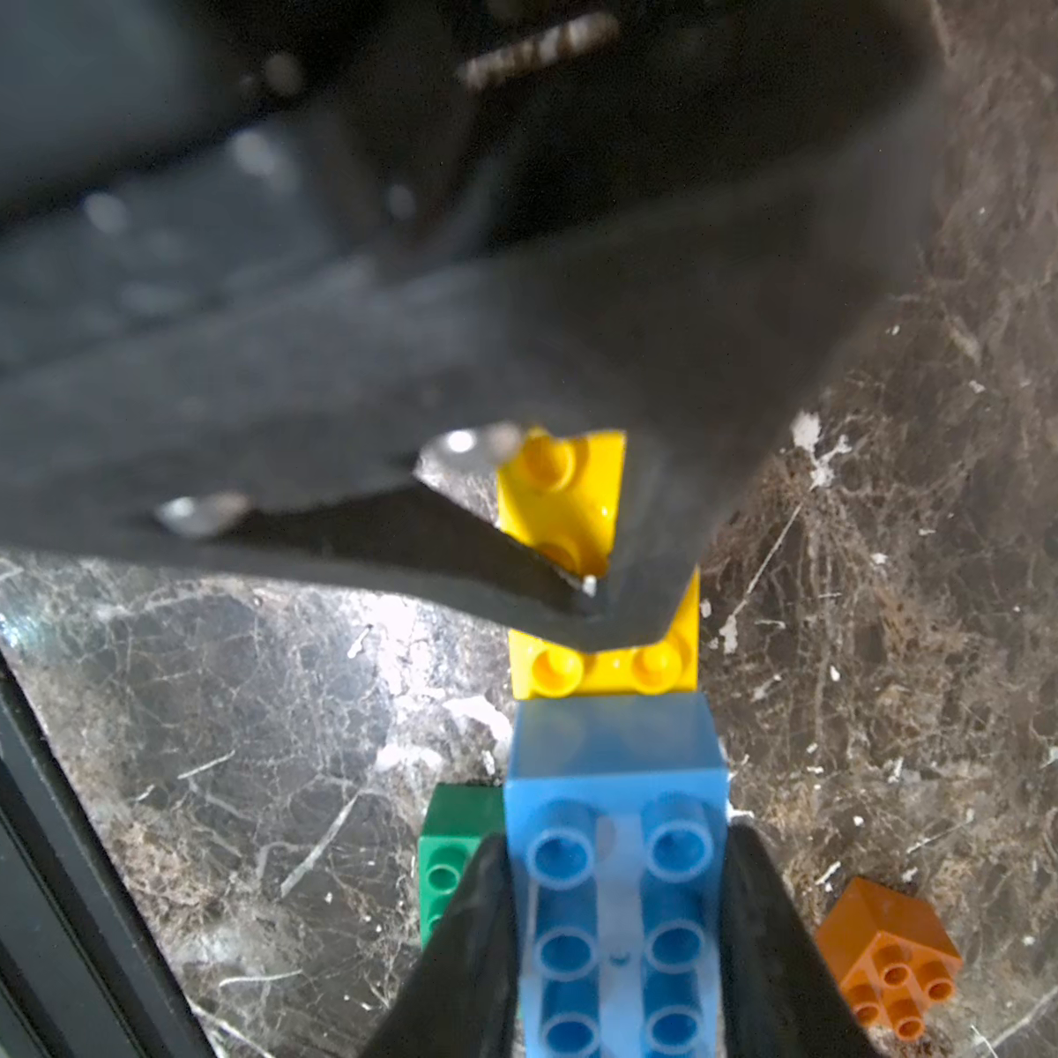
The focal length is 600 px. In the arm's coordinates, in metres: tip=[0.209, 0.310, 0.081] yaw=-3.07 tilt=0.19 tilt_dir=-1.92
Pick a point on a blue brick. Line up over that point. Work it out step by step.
Blue brick: at (616, 787)
Going straight down, the gripper lands at: (620, 867)
Offset right in the picture ≈ -0.002 m
Offset up in the picture ≈ 0.017 m
Picture right, in the arm's axes = (cos(yaw), sin(yaw)) = (cos(-3.07), sin(-3.07)) = (-0.997, -0.072)
Picture up, in the arm's axes = (-sin(yaw), cos(yaw)) = (0.072, -0.997)
Move = offset right × picture right + offset up × picture up = -0.002 × (-0.997, -0.072) + 0.017 × (0.072, -0.997) = (0.003, -0.017) m
New position = tip + move = (0.209, 0.310) + (0.003, -0.017) = (0.212, 0.293) m
Distance to move = √(0.003² + (-0.017)²) = 0.017 m
Lined up already (within 0.02 m)? 0.017 < 0.02, so yes
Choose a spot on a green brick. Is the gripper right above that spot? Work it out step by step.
Green brick: at (464, 813)
Going straight down, the gripper lands at: (620, 867)
Offset right in the picture ≈ -0.039 m
Offset up in the picture ≈ -0.043 m (measured in the arm's xy plane; from this camera angle, the point appears above the landing spot)
Picture right, in the arm's axes = (cos(yaw), sin(yaw)) = (cos(-3.07), sin(-3.07)) = (-0.997, -0.072)
Picture up, in the arm's axes = (-sin(yaw), cos(yaw)) = (0.072, -0.997)
Move = offset right × picture right + offset up × picture up = -0.039 × (-0.997, -0.072) + (-0.043) × (0.072, -0.997) = (0.036, 0.046) m
New position = tip + move = (0.209, 0.310) + (0.036, 0.046) = (0.245, 0.356) m
Distance to move = √(0.036² + 0.046²) = 0.058 m
Lined up (within 0.02 m)? 0.058 ≥ 0.02, so no
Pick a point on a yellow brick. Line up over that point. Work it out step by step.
Yellow brick: at (558, 487)
Going straight down, the gripper lands at: (620, 867)
Offset right in the picture ≈ -0.009 m
Offset up in the picture ≈ 0.055 m
Picture right, in the arm's axes = (cos(yaw), sin(yaw)) = (cos(-3.07), sin(-3.07)) = (-0.997, -0.072)
Picture up, in the arm's axes = (-sin(yaw), cos(yaw)) = (0.072, -0.997)
Move = offset right × picture right + offset up × picture up = -0.009 × (-0.997, -0.072) + 0.055 × (0.072, -0.997) = (0.013, -0.054) m
New position = tip + move = (0.209, 0.310) + (0.013, -0.054) = (0.222, 0.256) m
Distance to move = √(0.013² + (-0.054)²) = 0.056 m
Lined up already (within 0.02 m)? 0.056 ≥ 0.02, so no
